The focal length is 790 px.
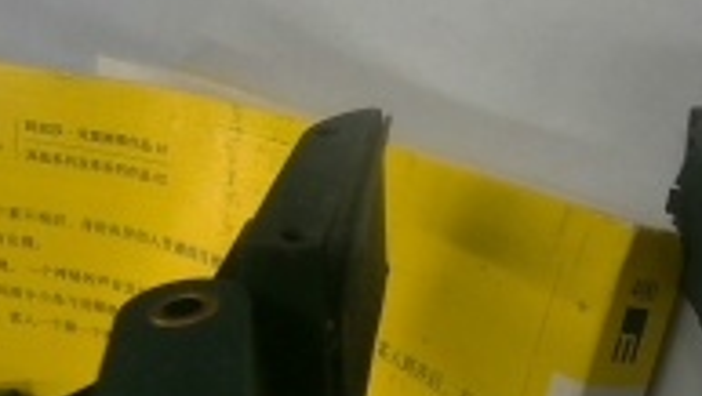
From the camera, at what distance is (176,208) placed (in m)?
0.156

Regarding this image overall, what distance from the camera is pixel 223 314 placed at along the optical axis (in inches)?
2.68

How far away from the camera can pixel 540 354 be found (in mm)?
104

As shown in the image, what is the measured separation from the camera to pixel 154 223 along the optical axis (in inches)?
6.31

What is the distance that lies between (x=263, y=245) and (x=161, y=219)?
0.093m

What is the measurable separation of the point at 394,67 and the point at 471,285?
0.218ft

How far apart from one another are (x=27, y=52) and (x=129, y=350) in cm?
24.1

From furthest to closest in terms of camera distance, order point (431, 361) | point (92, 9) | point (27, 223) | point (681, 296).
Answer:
point (92, 9), point (27, 223), point (431, 361), point (681, 296)

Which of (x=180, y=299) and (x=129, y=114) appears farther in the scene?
(x=129, y=114)

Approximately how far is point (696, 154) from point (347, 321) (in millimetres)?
42

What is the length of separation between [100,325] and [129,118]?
0.148 feet

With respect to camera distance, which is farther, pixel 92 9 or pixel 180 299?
pixel 92 9

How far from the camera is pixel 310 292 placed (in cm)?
7.0

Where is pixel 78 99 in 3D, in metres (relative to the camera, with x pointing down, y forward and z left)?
(-0.020, 0.163, 0.053)

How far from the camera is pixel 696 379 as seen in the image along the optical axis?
0.104m

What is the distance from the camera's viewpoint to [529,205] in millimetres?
92

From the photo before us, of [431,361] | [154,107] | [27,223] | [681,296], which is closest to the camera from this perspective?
[681,296]

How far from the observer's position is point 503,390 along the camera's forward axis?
0.355 feet

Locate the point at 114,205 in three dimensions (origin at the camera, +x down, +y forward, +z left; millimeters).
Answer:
(1, 165, 46)

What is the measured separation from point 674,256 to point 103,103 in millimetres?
114

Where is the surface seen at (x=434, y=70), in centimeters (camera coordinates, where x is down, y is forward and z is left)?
(-2.4, 14.5, -1.6)

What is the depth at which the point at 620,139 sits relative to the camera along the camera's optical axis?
11.6 cm

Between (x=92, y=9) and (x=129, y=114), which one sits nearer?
(x=129, y=114)
